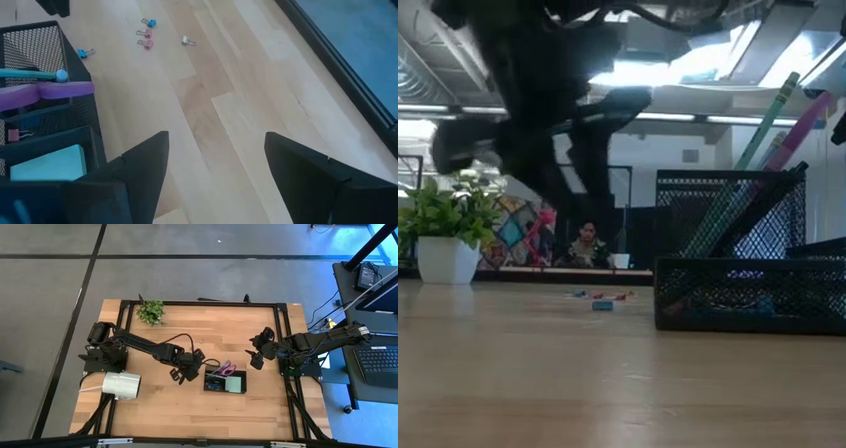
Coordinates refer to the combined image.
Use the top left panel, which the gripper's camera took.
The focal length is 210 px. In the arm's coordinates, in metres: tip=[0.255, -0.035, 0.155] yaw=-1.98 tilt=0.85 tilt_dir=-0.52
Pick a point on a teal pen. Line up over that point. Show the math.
Teal pen: at (31, 73)
Spot straight below the gripper: (192, 187)
Error right in the image ≈ -0.166 m
Error up in the image ≈ 0.089 m
Image right, in the arm's axes = (cos(yaw), sin(yaw)) = (cos(-1.98), sin(-1.98)) = (-0.398, -0.917)
Image up, in the arm's axes = (-sin(yaw), cos(yaw)) = (0.917, -0.398)
Move = error right × image right + error up × image up = -0.166 × (-0.398, -0.917) + 0.089 × (0.917, -0.398) = (0.148, 0.117) m
New position = tip + move = (0.255, -0.035) + (0.148, 0.117) = (0.403, 0.082) m
Distance to move = √(0.148² + 0.117²) = 0.189 m
Lined up to begin with (within 0.02 m)? 0.189 ≥ 0.02, so no
